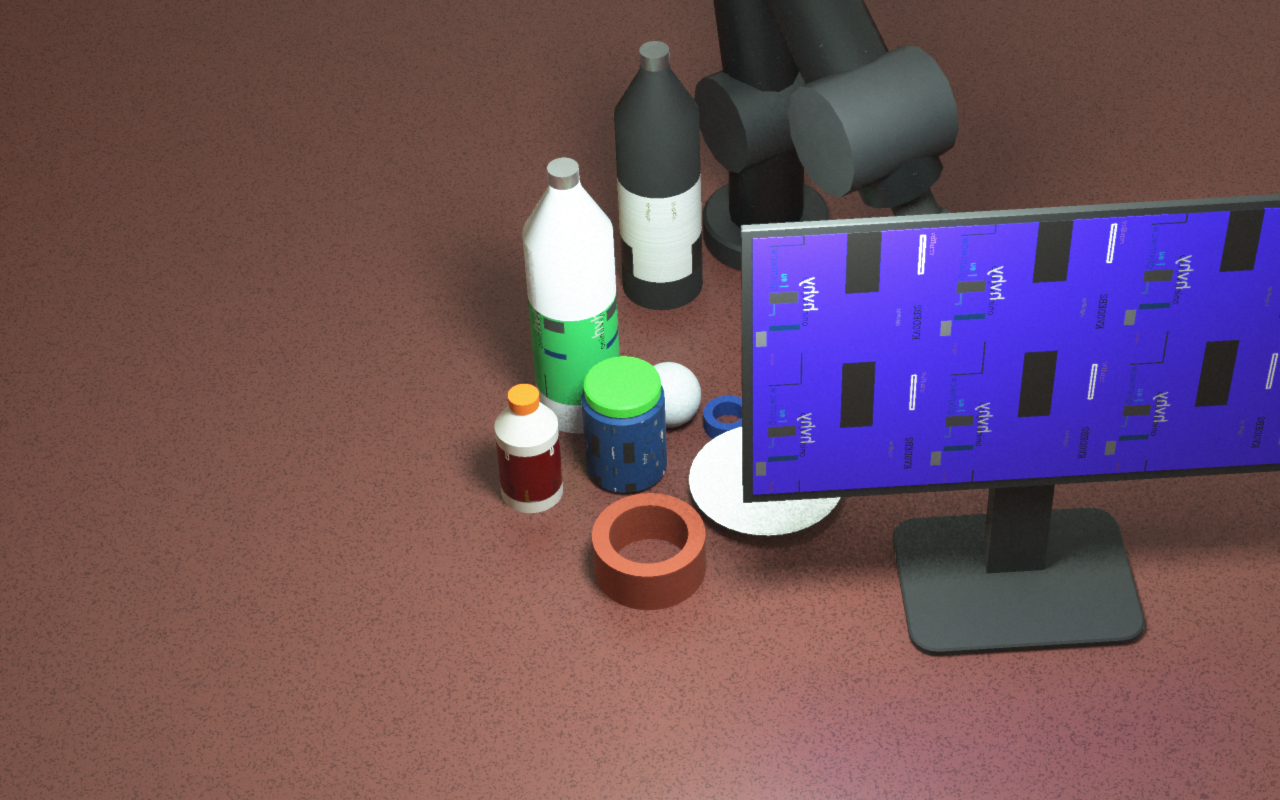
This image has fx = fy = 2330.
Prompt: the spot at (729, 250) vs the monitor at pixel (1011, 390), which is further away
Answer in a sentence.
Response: The spot at (729, 250) is the farther one.

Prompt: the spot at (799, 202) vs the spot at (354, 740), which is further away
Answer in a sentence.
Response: The spot at (799, 202) is the farther one.

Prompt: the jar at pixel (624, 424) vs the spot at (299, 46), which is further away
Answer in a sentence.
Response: The spot at (299, 46) is the farther one.

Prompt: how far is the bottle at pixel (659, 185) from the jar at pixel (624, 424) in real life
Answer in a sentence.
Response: That's roughly 0.29 m.

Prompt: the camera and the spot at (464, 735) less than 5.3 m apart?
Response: yes

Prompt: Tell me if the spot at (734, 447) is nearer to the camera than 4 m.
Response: yes

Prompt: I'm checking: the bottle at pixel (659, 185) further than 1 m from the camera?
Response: yes

